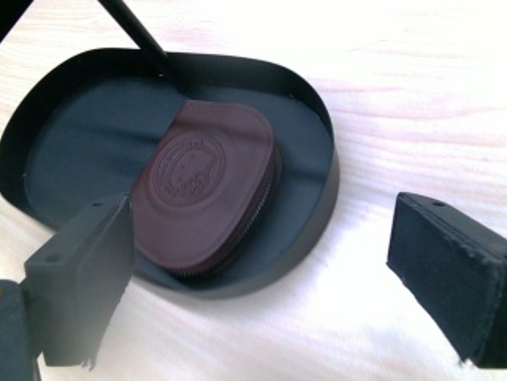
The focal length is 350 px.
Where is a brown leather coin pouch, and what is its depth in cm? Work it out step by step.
Position in the image: (208, 194)
Opposite edges: (157, 262), (253, 108)
Size in pixels = sqrt((253 - 157)^2 + (262 - 108)^2) = 181 px
Actual size: about 10.5 cm
Distance = focal length * actual size / size in pixels = 350 * 10.5 / 181 = 20.3 cm
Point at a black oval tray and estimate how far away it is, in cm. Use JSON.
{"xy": [324, 200], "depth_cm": 17.2}
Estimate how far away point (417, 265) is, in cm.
8.7
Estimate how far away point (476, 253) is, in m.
0.07
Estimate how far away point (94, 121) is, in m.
0.31
